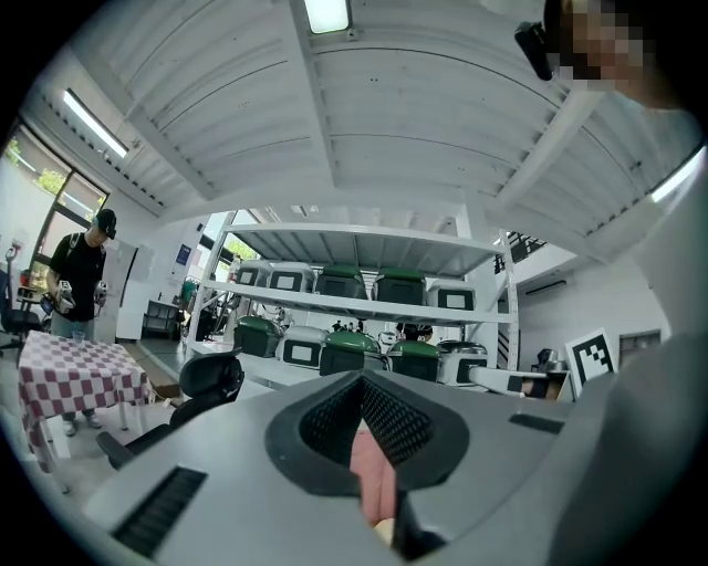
Need the closer of pixel (392,190) and pixel (245,286) to the camera. pixel (245,286)
I'd like the distance from the camera to pixel (431,206). [metres] 1.56 m
How far back from the lens is pixel (462,181), in metres? 1.42 m
